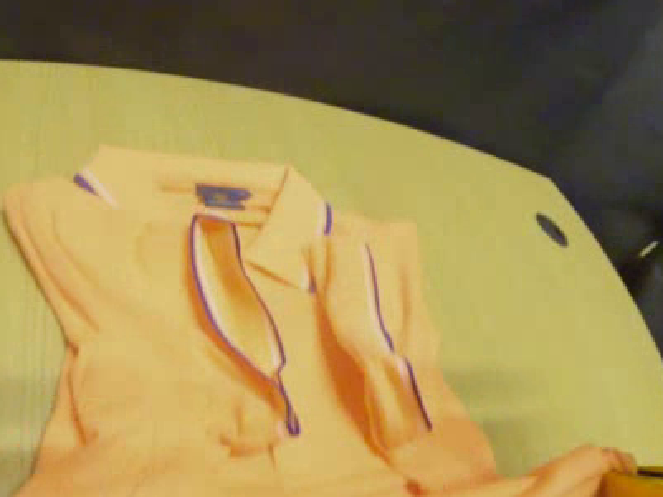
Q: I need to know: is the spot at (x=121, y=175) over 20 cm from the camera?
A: Yes
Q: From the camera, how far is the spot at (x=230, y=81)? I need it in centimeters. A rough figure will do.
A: 57 cm
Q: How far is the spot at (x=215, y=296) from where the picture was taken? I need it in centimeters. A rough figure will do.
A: 29 cm
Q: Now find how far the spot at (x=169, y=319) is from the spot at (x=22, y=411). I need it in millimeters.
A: 95 mm
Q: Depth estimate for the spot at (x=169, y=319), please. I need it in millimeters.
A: 265 mm
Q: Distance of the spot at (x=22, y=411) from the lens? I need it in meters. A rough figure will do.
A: 0.20 m
